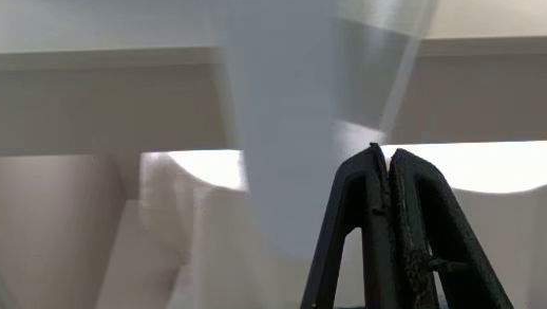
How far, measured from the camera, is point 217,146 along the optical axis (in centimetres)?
56.0

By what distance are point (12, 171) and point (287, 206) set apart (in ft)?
1.723

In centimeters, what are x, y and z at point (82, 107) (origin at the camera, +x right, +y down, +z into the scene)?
(-14.2, -3.4, 53.5)

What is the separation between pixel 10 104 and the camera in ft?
1.762

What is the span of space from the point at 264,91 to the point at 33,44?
313 millimetres

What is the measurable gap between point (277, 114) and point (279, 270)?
0.546 metres

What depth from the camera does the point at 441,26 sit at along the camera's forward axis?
0.489 meters

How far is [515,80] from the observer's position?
49.7cm

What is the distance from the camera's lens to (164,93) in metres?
0.520

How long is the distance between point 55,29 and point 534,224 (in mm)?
503

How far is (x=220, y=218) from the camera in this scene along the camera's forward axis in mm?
770

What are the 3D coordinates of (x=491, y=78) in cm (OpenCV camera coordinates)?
(16.0, -5.5, 49.7)

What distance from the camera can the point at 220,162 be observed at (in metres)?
0.765

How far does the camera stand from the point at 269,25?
9.31 inches

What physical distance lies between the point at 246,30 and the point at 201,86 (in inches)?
10.93

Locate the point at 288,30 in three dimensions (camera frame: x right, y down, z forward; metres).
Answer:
(0.006, -0.041, 0.236)

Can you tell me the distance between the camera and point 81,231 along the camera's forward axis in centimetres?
90.8
